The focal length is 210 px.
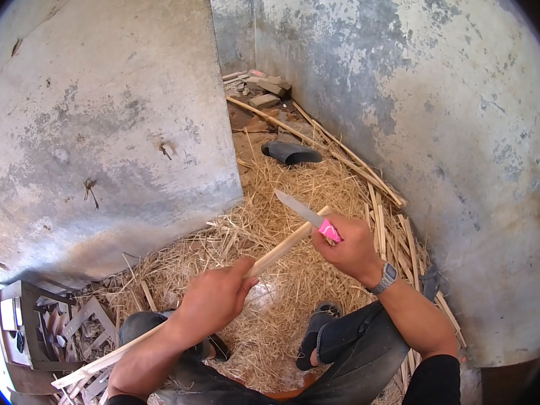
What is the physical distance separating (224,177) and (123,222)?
40.1 cm

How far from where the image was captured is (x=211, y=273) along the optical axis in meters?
0.271

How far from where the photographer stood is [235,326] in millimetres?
709

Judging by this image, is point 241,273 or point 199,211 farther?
point 199,211

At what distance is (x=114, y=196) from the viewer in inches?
19.28

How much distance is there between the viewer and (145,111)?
0.365m

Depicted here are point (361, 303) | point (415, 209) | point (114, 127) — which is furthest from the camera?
point (415, 209)

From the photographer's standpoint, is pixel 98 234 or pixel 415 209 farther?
pixel 415 209

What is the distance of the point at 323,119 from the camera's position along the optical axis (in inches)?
48.06

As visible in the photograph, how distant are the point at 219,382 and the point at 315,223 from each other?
0.435 meters

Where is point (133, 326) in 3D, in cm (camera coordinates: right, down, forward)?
(-25.1, 23.4, 27.5)

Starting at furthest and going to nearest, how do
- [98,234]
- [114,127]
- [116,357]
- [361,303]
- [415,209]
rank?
[415,209] → [361,303] → [98,234] → [114,127] → [116,357]

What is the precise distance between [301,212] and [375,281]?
172mm

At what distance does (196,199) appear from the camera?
27.90 inches

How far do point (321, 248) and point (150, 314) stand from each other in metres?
0.361

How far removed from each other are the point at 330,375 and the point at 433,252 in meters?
0.776

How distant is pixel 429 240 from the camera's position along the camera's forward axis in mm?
766

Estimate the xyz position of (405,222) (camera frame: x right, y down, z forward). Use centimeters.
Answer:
(65.6, 9.6, 85.3)

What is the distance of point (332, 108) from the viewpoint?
3.582ft

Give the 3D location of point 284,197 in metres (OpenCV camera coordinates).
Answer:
(0.019, -0.007, 0.266)

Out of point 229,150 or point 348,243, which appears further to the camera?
point 229,150

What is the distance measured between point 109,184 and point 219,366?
0.762 meters

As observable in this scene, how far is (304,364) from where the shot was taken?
1.859ft
